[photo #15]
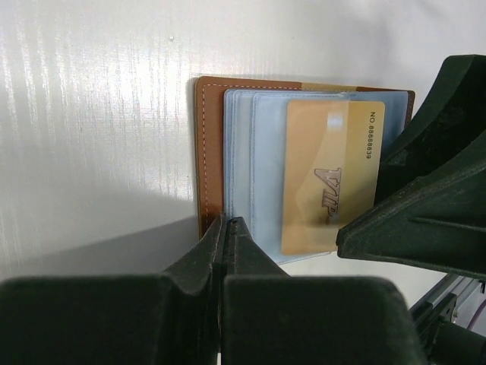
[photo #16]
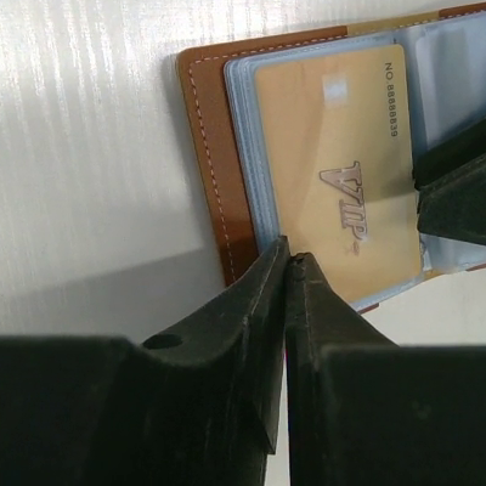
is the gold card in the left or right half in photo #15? right
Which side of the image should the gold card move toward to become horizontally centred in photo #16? left
